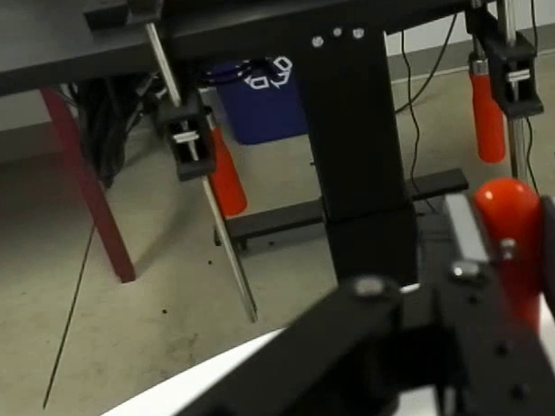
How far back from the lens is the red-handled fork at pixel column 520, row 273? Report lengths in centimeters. 16.0 centimetres.
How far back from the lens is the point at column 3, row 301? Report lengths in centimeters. 159.6 centimetres.
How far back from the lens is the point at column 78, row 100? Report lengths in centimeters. 51.3 centimetres.
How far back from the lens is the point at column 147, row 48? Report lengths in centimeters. 38.3 centimetres.
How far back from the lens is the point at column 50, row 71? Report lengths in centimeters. 38.9 centimetres.
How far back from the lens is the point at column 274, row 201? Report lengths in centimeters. 163.8 centimetres.
